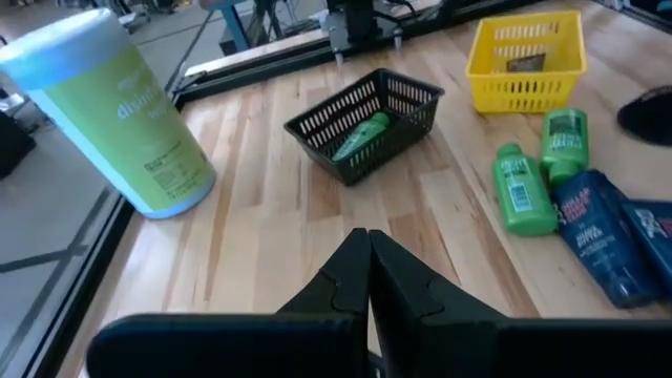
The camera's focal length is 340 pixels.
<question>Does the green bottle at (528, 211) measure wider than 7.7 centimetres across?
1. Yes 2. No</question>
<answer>2</answer>
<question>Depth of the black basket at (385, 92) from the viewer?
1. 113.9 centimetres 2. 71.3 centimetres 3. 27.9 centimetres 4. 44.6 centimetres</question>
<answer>4</answer>
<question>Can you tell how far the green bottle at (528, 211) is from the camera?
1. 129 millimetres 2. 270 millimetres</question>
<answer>2</answer>
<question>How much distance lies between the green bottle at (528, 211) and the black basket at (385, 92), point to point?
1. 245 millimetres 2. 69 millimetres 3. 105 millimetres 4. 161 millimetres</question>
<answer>1</answer>
